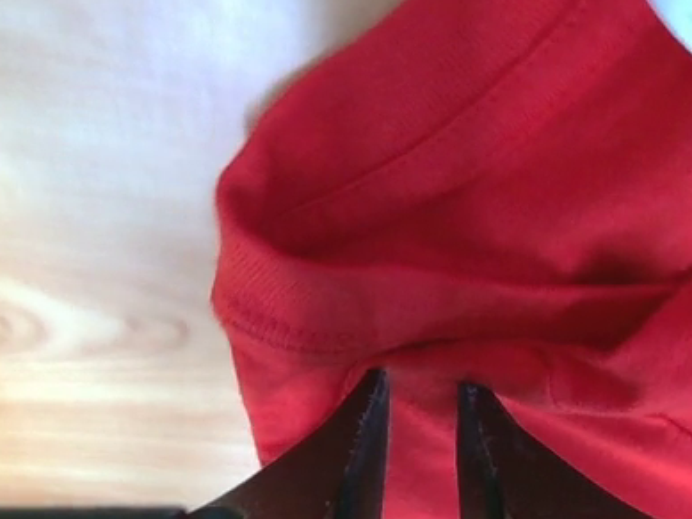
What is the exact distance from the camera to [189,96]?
0.373 feet

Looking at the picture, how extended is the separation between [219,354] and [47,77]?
64mm

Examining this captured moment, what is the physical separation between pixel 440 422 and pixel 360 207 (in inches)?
2.15

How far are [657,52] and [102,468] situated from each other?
0.16 m

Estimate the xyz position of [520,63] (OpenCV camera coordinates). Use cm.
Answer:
(2.7, -3.0, 10.4)

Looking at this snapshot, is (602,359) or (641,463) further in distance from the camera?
(641,463)

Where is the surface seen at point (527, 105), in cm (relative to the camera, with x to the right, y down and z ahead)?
(2.9, -2.4, 10.8)

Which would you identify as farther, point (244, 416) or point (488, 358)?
point (244, 416)

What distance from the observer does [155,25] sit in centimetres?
10.7

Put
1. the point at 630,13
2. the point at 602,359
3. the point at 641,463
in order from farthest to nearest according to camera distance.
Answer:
the point at 641,463, the point at 602,359, the point at 630,13

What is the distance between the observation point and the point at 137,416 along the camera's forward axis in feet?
0.54

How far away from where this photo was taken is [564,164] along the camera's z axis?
0.11m

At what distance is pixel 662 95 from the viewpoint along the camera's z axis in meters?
0.10

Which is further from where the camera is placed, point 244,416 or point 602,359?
point 244,416

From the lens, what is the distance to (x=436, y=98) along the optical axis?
0.359ft

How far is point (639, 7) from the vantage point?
0.318 ft

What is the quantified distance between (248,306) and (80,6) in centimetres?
5.7

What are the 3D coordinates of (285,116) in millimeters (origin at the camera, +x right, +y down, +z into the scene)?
(-9, -23, 112)

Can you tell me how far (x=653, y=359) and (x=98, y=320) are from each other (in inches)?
4.33

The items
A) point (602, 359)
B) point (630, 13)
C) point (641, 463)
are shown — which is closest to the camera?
point (630, 13)

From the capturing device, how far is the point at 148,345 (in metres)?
0.15

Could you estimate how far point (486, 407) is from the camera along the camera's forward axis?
0.12m
